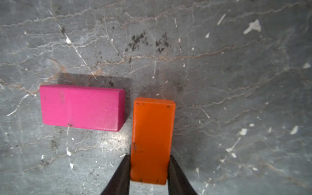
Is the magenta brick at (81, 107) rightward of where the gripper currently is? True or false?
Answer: False.
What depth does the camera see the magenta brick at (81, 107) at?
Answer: ~8 centimetres.
